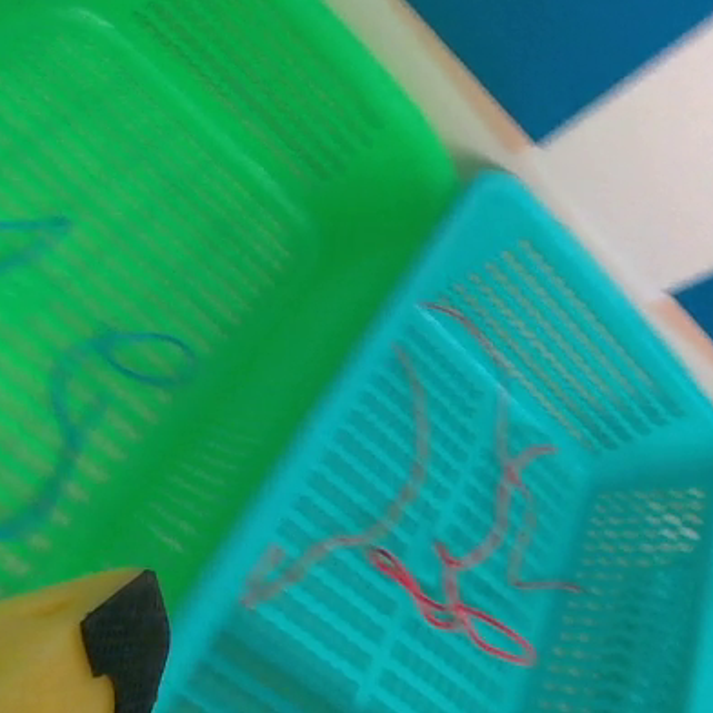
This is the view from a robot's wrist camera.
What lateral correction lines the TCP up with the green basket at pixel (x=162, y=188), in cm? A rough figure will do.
Left by 16 centimeters
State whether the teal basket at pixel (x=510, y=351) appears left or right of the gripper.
Right
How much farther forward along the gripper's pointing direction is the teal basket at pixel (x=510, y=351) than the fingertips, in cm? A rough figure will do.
About 36 centimeters
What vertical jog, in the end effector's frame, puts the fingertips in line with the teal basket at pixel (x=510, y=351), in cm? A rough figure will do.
Down by 14 centimeters
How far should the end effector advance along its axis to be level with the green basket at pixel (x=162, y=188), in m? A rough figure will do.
About 0.30 meters
